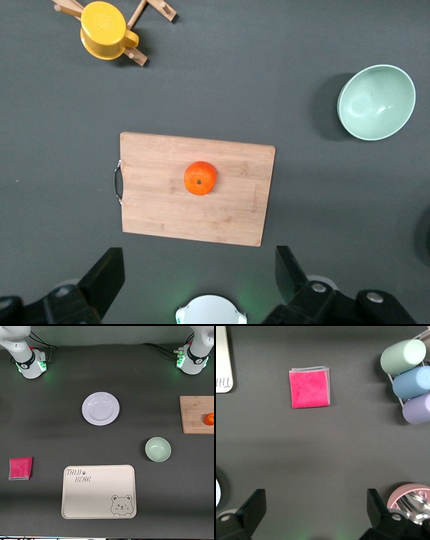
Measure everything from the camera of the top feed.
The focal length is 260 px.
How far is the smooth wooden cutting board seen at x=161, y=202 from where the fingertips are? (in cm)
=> That's about 44.8cm.
